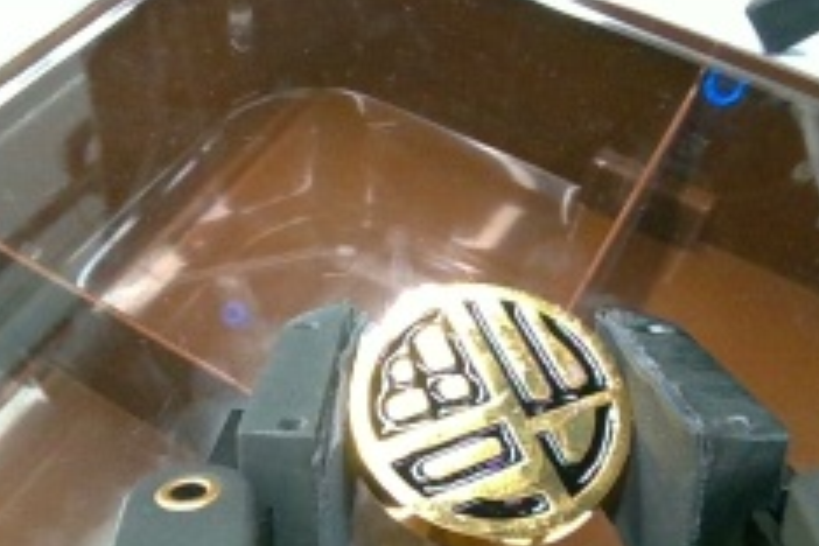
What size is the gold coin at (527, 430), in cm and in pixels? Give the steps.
True size ~ 3.4 cm
Opposite edges: (352, 373), (625, 463)
Size in the image = sqrt((625 - 352)**2 + (463 - 373)**2) = 287 px
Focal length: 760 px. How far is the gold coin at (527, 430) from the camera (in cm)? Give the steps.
Depth = focal length * true size / size in the image = 760 * 3.4 / 287 = 9.0 cm
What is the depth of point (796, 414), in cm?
18.6
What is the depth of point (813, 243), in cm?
19.6
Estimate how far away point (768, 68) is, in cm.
17.3
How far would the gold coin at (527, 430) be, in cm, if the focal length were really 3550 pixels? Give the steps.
Depth = focal length * true size / size in the image = 3550 * 3.4 / 287 = 42.1 cm
